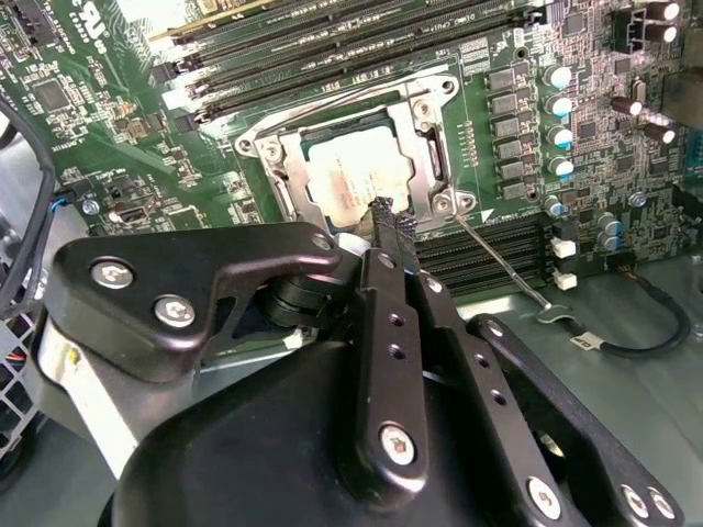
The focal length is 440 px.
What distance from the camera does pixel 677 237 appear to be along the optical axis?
224 mm

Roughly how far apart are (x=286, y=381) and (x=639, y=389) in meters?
0.171

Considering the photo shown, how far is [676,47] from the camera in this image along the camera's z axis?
177mm

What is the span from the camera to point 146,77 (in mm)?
186

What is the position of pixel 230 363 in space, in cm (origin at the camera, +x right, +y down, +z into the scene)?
(-7.2, 6.2, 26.4)

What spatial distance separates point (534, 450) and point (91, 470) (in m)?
0.238

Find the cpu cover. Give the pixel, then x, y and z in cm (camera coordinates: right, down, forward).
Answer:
(423,115), at (3.2, -6.2, 18.7)

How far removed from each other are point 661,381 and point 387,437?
0.558ft

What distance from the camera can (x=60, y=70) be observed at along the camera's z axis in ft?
0.606

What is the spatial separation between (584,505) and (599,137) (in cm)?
17.1

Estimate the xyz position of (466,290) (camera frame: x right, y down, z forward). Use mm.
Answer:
(64, 16, 240)

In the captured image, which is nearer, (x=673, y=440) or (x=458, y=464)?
(x=458, y=464)

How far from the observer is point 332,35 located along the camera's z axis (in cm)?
17.4

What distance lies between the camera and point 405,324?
3.63 inches

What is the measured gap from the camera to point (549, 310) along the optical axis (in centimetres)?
22.6

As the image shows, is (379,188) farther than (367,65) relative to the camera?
Yes

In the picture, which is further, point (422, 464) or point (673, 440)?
point (673, 440)

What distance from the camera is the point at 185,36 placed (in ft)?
0.577
